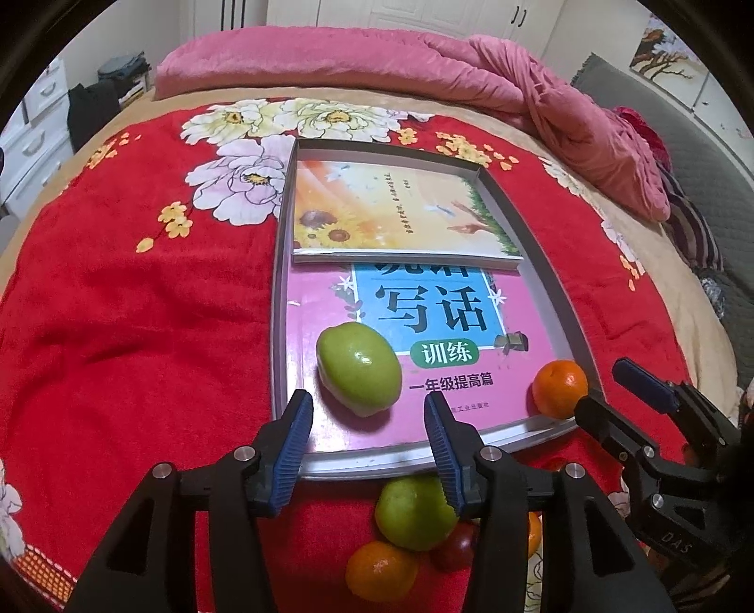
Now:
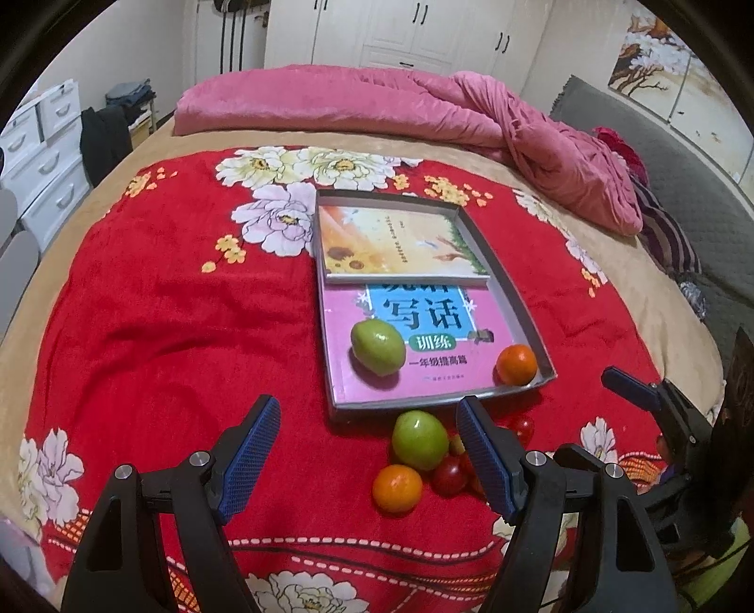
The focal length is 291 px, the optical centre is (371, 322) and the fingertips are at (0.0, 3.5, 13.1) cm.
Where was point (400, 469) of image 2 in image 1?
[385, 553]
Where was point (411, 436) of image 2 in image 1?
[402, 507]
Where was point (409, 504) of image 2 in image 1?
[396, 594]
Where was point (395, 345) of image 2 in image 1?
[382, 363]
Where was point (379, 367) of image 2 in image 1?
[356, 397]
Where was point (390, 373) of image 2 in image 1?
[376, 406]
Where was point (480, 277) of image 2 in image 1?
[510, 257]
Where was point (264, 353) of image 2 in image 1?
[200, 368]
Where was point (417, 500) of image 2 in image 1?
[410, 584]
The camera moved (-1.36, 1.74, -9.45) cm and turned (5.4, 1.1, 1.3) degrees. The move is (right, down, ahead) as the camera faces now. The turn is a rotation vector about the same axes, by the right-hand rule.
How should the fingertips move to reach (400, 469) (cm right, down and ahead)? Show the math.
In image 1: (385, 553)
Lens distortion: too large to triangulate
Depth ≈ 19.4 cm
Right of the camera ≈ 2.1 cm
Down from the camera ≈ 10.8 cm
Offset = (right, down, depth) - fingertips = (2.1, 10.8, 19.4) - (0.0, 3.5, 13.1) = (2.1, 7.3, 6.3) cm
Is that point where the fingertips would close? no
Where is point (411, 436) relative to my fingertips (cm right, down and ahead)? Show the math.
In image 1: (402, 507)
Lens distortion: too large to triangulate
Depth ≈ 19.5 cm
Right of the camera ≈ 2.8 cm
Down from the camera ≈ 8.1 cm
Offset = (right, down, depth) - fingertips = (2.8, 8.1, 19.5) - (0.0, 3.5, 13.1) = (2.8, 4.6, 6.4) cm
Is that point where the fingertips would close? no
